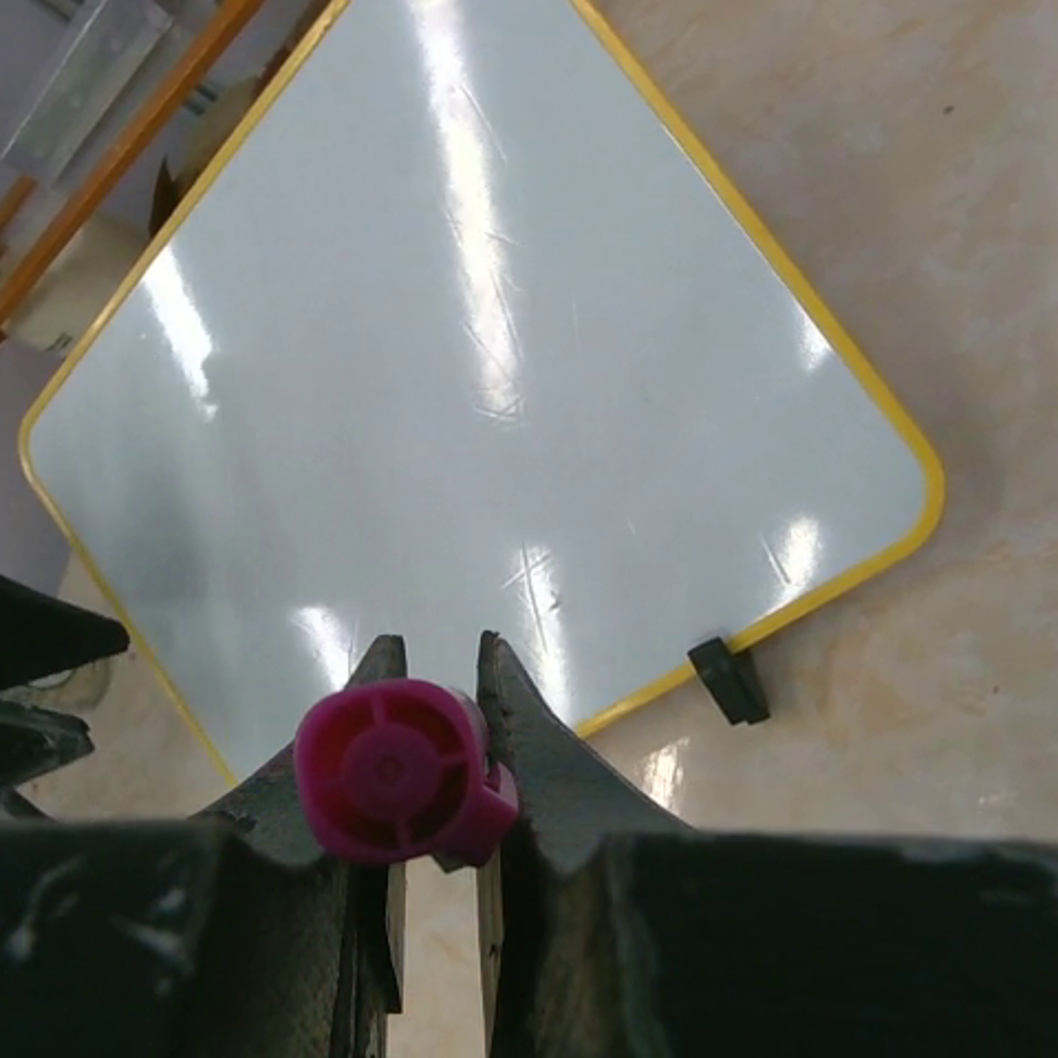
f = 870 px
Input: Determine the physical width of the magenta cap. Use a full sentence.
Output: The width of the magenta cap is 14 mm.
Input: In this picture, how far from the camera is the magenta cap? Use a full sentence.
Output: The photo places the magenta cap at a depth of 71 mm.
